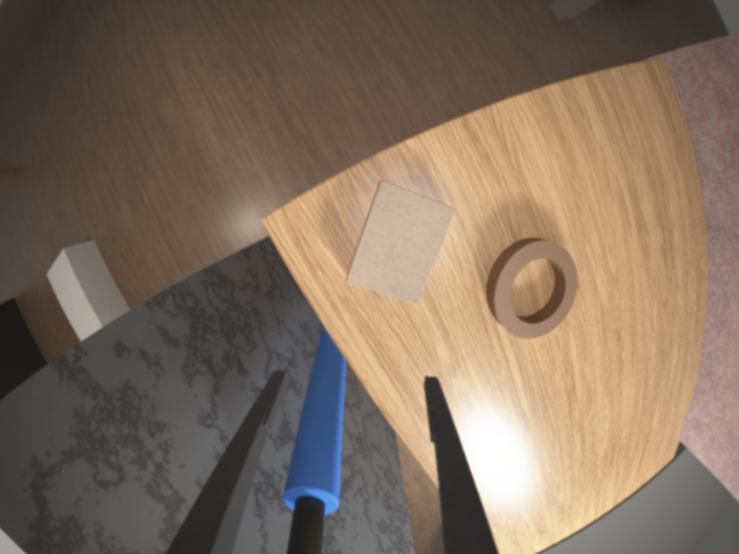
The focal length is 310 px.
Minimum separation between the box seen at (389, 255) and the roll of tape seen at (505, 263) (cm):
7.2
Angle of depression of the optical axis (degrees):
75
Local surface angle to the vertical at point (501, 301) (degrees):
90
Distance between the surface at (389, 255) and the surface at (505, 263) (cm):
12.2
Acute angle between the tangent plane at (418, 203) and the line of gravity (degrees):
90
